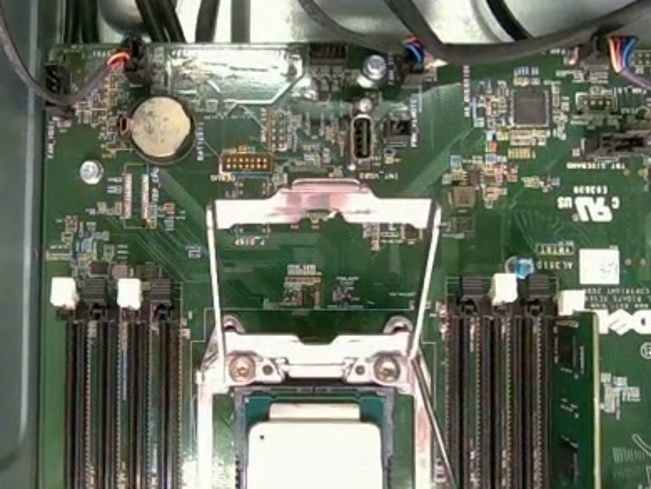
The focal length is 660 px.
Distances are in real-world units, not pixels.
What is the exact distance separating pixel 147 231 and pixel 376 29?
108 millimetres

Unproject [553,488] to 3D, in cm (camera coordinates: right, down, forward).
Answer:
(7.2, 7.7, 21.3)

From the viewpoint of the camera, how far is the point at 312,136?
221 mm

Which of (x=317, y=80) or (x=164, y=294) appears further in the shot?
(x=317, y=80)

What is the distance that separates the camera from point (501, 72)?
22.7 centimetres

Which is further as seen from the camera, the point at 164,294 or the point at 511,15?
the point at 511,15

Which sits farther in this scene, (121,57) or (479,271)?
(479,271)

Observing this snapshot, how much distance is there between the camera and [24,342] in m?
0.204

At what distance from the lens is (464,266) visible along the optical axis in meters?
0.222

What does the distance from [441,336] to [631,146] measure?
86mm

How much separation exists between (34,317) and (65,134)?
62 mm

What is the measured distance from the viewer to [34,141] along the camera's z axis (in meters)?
0.210

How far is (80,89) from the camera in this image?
7.95 inches

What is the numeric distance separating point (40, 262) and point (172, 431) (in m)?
0.071

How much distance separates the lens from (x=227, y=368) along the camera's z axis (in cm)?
20.9

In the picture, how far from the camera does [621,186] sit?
0.745 feet

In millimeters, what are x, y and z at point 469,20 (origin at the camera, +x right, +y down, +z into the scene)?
(51, -80, 242)

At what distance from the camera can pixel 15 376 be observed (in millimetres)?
199

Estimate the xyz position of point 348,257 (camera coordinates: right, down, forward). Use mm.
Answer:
(7, 4, 220)

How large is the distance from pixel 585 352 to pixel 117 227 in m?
0.149

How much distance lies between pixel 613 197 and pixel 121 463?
7.25 inches
